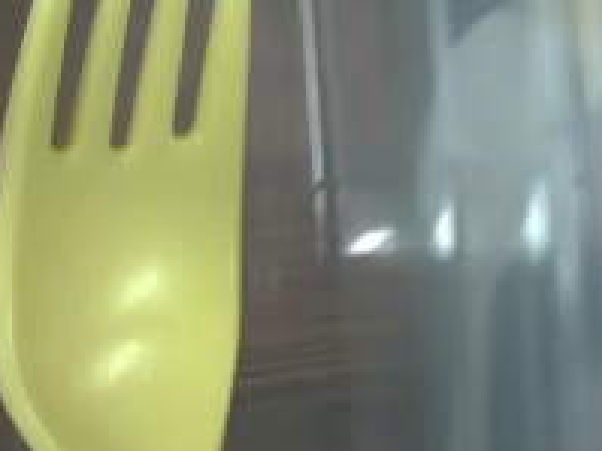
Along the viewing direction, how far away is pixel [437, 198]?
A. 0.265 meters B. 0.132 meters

A

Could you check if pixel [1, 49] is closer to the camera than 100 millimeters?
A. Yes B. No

B

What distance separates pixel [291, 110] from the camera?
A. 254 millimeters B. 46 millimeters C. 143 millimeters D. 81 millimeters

A

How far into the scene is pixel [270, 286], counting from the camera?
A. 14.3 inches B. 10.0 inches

B

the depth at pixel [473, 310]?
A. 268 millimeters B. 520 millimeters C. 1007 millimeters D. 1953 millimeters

A

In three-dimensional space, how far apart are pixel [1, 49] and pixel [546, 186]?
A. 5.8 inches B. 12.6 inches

A

